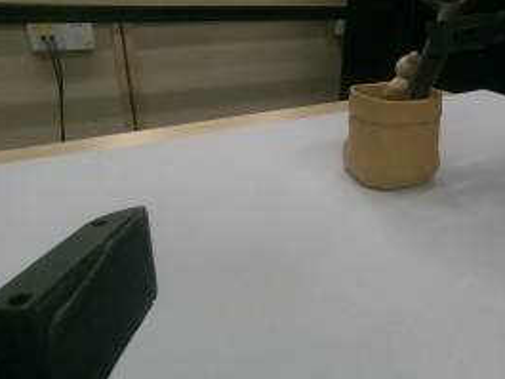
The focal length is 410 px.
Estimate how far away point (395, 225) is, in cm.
30.4
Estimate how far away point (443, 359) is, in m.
0.199
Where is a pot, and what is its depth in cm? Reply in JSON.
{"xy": [391, 138], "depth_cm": 32.7}
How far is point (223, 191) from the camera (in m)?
0.336
